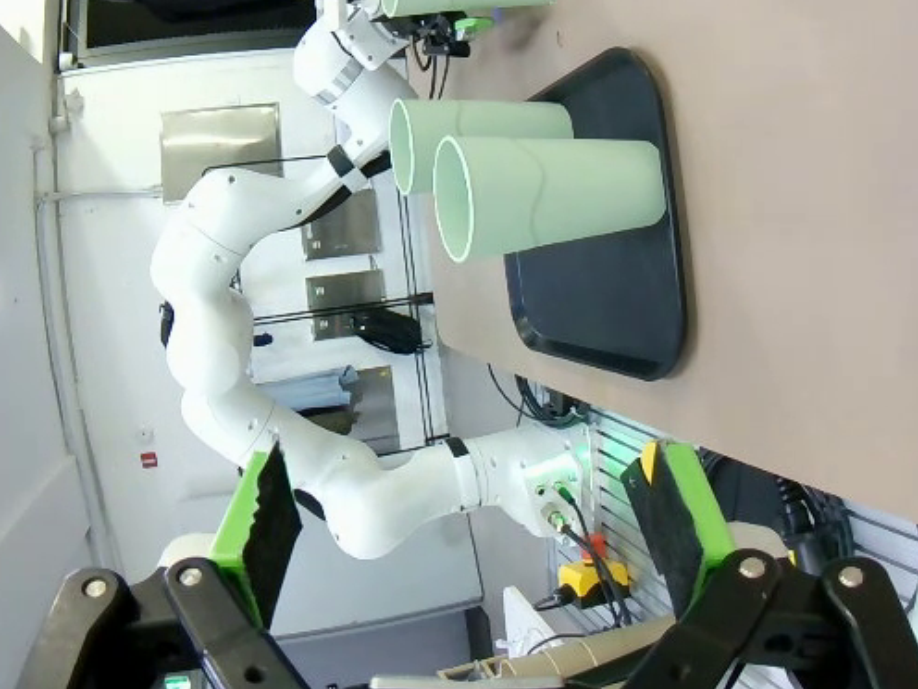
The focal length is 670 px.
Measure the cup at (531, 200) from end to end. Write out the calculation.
Actual size ≈ 17.1 cm
Opposite edges: (435, 200), (665, 200)
Apparent size = 665 − 435 = 230 px
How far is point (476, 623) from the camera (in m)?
4.673
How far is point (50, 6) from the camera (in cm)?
349.8
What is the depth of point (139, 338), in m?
3.987
